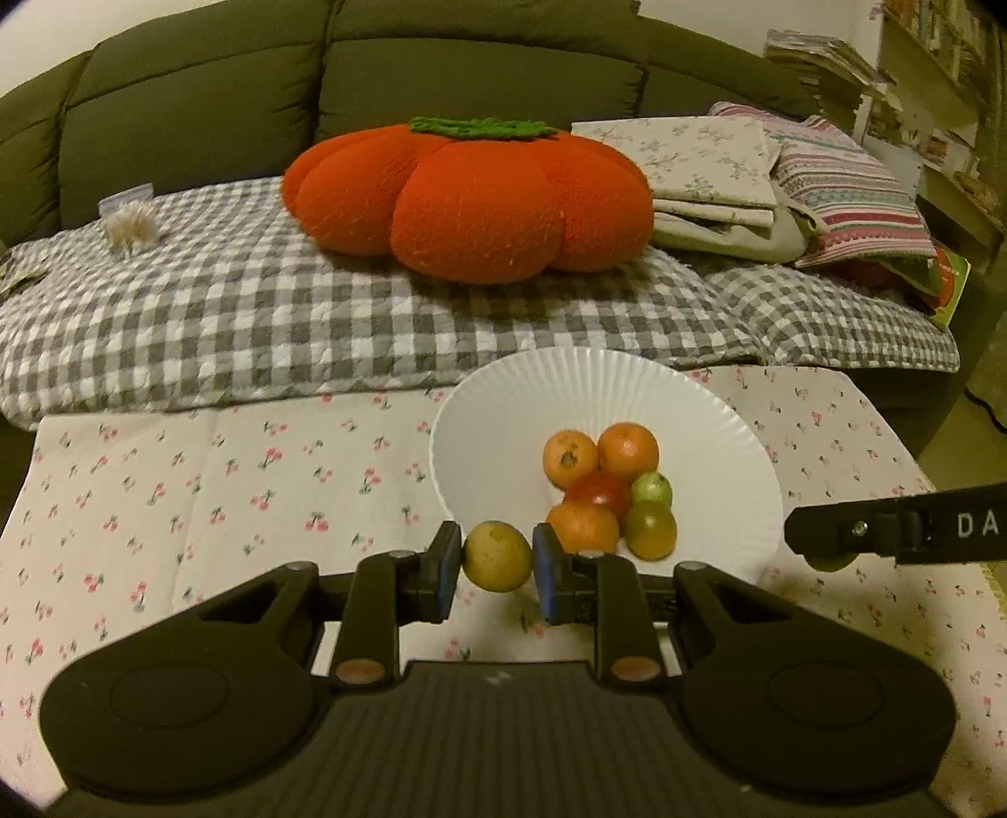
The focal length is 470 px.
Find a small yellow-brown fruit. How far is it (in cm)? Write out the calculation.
Pixel: (497, 557)
Edges: (497, 521), (497, 593)
Apparent size = 593 - 521 = 72 px
Actual size ≈ 2.4 cm
Depth = focal length * actual size / apparent size = 470 * 2.4 / 72 = 15.7 cm
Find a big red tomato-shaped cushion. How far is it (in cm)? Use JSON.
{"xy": [467, 189], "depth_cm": 31.0}
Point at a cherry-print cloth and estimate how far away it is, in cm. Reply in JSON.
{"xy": [221, 504], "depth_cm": 25.8}
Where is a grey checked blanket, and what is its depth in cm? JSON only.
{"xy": [250, 314], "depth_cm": 32.2}
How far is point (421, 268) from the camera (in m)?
0.329
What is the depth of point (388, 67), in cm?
63.3
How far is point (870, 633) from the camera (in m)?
0.212
